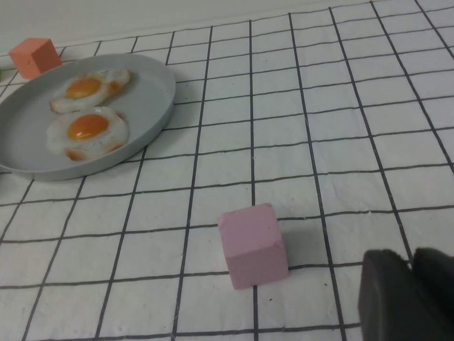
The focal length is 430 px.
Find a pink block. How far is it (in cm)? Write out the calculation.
Position in the image: (253, 244)
Endpoints: (244, 208), (263, 284)
Span in the image = sqrt((263 - 244)^2 + (284 - 208)^2) = 78 px
Physical span: about 4.8 cm
Depth = focal length * physical span / span in the image = 430 * 4.8 / 78 = 26.5 cm
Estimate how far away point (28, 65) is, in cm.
49.3
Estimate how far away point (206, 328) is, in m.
0.252
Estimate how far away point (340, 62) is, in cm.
43.2
